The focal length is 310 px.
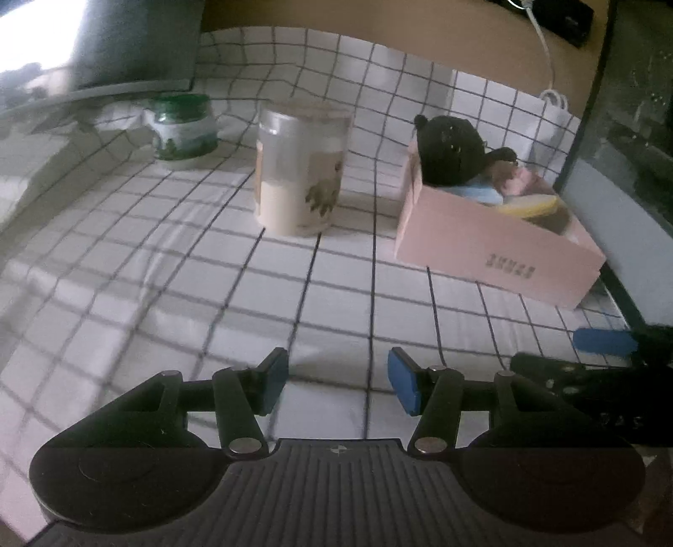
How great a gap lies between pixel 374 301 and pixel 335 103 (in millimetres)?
326

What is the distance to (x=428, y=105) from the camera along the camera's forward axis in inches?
15.66

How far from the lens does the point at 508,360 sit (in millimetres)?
199

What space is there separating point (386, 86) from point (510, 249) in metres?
0.295

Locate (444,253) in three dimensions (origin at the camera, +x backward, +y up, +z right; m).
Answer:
(-0.247, 0.022, 0.086)

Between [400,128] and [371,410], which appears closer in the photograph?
[371,410]

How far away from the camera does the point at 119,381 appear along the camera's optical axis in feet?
0.442

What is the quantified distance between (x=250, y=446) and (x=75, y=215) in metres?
0.309

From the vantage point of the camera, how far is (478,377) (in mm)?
184

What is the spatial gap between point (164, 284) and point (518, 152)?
48.8 cm

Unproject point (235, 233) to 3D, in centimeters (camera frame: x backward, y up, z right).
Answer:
(-24.7, 3.8, -8.4)

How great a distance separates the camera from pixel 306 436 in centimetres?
14.1

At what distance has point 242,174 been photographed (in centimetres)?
32.7

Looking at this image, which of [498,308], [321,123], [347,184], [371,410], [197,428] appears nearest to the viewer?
[197,428]

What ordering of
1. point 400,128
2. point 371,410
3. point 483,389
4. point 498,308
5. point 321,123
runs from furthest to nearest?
point 400,128 → point 498,308 → point 321,123 → point 371,410 → point 483,389

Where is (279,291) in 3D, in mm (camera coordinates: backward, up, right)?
(-209, -7, -40)

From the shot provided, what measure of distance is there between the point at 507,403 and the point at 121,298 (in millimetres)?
218

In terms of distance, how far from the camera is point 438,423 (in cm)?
7.1

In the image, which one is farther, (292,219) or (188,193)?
(188,193)

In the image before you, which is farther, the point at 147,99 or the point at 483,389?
the point at 147,99

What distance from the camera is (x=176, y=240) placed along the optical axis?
22.6 centimetres

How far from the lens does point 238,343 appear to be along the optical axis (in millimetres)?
172

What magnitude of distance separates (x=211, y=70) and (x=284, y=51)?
118mm
